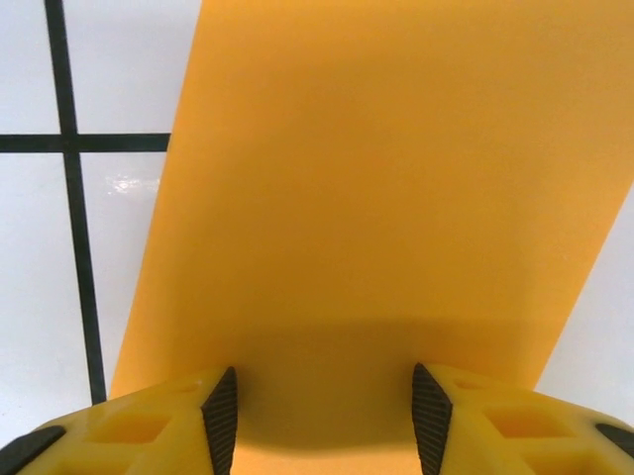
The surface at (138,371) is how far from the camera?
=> about 94mm
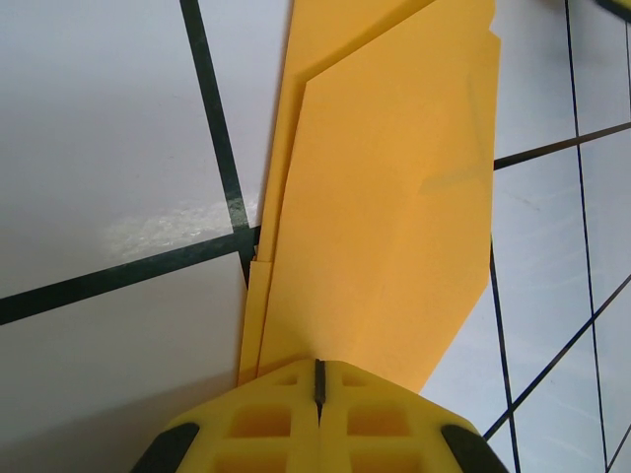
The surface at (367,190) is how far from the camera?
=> about 105mm
